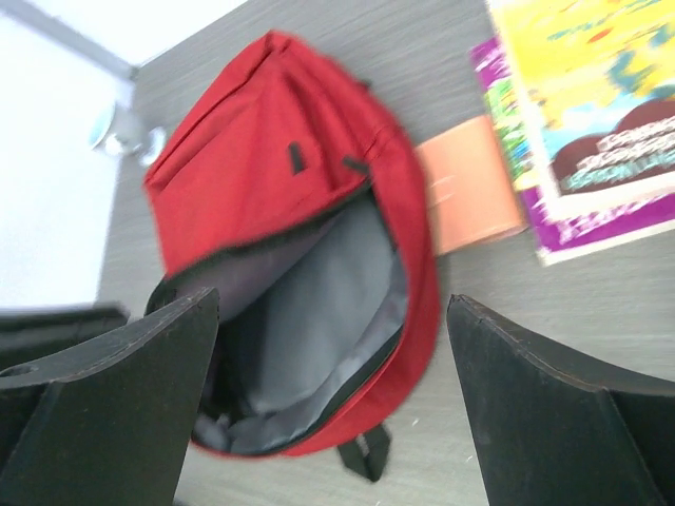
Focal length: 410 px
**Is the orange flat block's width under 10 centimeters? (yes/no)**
Yes.

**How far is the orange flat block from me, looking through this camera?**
About 33.6 centimeters.

